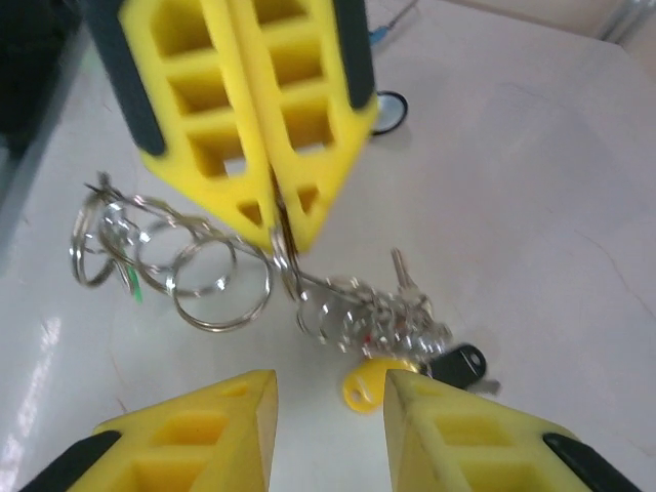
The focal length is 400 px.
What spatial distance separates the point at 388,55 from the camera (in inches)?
16.38

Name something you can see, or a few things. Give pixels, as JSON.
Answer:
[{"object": "keys", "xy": [383, 317]}, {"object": "keyring", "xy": [205, 277]}]

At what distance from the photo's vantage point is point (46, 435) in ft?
0.539

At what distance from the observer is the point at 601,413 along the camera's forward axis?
0.783 feet

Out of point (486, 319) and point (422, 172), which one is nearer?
point (486, 319)

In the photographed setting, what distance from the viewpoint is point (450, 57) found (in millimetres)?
451

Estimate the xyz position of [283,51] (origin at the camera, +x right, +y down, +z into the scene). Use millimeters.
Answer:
(-8, -37, 77)

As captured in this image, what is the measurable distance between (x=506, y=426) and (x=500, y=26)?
0.617m

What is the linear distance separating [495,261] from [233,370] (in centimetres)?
19.6

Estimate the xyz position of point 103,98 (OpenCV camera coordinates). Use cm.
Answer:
(-15.5, -10.2, 27.8)

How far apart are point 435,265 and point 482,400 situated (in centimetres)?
20.1

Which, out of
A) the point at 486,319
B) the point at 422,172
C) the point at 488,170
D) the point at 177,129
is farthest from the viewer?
the point at 488,170

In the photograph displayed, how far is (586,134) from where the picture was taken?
0.432 metres

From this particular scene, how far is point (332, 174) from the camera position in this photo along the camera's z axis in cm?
8.6

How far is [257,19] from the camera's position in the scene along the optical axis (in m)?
0.077

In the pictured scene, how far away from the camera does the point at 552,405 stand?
0.233m

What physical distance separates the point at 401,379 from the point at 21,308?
192 mm

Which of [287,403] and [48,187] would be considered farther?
[48,187]
